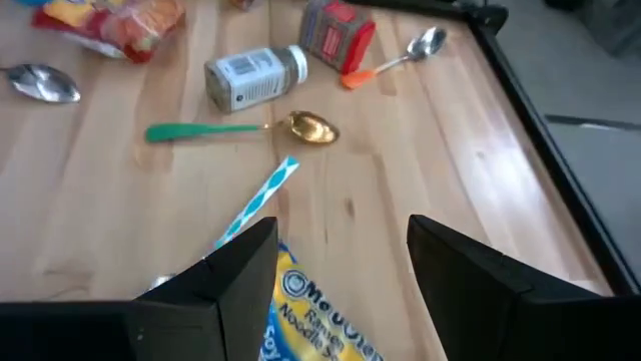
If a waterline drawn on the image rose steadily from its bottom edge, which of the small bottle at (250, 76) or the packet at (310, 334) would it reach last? the small bottle
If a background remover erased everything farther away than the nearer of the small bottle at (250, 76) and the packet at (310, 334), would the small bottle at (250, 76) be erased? yes
